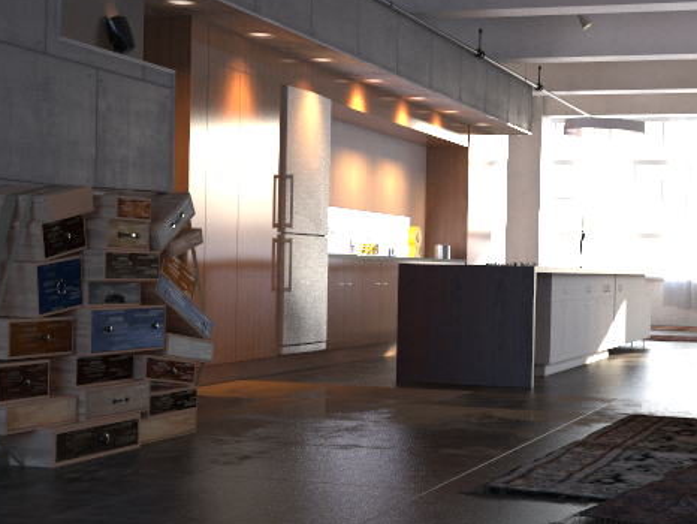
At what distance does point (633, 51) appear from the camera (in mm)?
15310

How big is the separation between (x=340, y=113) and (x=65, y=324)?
717 centimetres

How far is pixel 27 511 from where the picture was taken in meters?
4.95

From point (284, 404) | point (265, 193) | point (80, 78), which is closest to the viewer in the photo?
point (80, 78)

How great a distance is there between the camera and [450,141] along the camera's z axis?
15693 millimetres

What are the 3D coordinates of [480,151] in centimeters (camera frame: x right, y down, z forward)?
(168, -140, 1680)

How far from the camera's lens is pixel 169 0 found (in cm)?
925

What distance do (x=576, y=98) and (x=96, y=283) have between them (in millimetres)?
15856

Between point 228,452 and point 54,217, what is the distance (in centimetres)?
140

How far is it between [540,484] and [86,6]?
161 inches

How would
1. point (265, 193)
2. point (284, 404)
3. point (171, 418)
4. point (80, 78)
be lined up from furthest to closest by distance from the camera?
point (265, 193) > point (284, 404) > point (80, 78) > point (171, 418)

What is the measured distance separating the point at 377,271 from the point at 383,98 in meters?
1.76

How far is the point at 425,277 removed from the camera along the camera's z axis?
10715 millimetres

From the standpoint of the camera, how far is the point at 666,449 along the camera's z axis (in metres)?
6.61

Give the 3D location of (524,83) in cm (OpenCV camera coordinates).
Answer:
(224, -228, 1684)

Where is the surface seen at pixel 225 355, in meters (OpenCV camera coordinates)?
(-0.95, 0.73, 10.37)

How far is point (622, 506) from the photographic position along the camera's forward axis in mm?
4913

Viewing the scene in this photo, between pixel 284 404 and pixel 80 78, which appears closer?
pixel 80 78

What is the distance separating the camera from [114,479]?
5683 mm

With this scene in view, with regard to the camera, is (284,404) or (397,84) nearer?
(284,404)

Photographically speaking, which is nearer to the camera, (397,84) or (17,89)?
(17,89)

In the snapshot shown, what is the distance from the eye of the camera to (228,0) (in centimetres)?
926

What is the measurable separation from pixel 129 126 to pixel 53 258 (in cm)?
204
